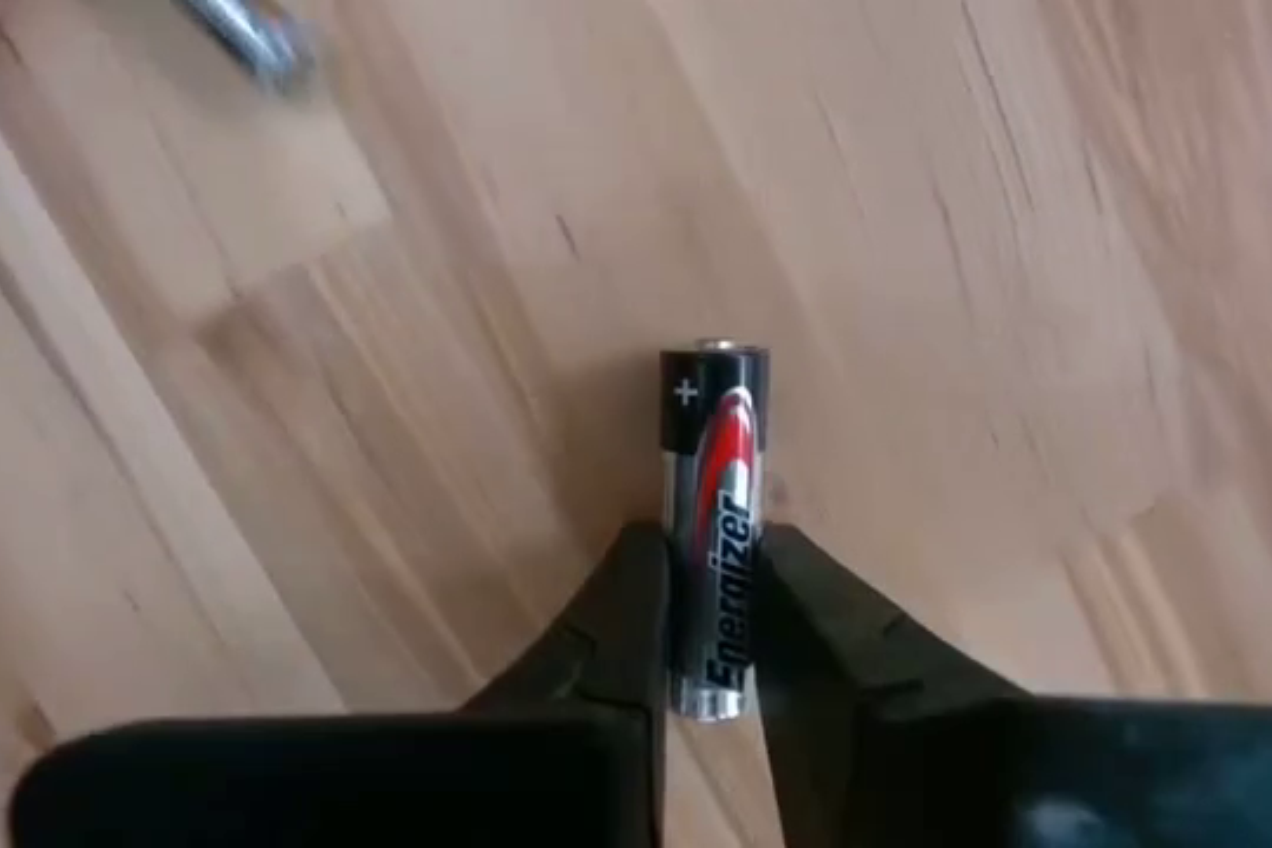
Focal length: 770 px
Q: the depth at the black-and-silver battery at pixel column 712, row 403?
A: 92 mm
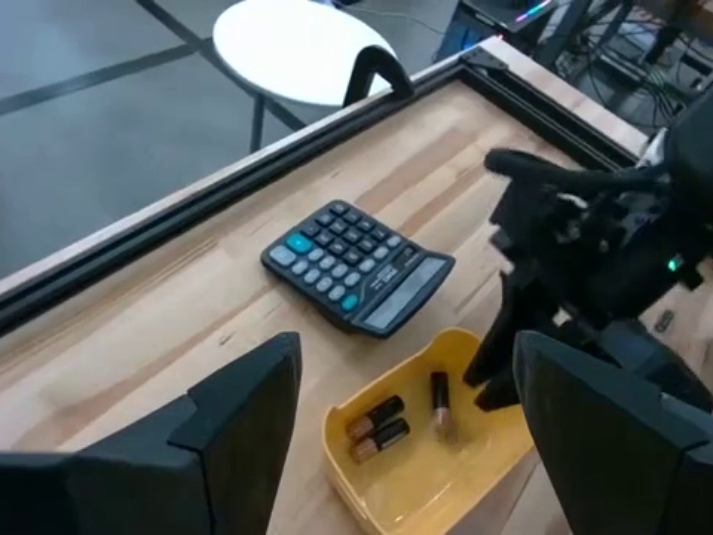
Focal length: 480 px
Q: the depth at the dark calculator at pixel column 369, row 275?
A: 432 mm
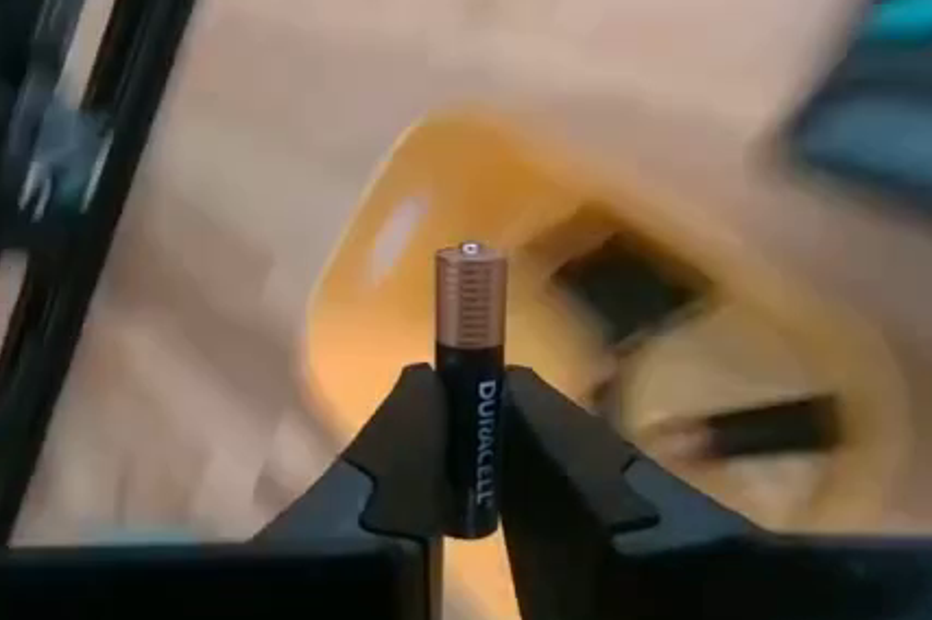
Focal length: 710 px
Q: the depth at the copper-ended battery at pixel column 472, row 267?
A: 95 mm
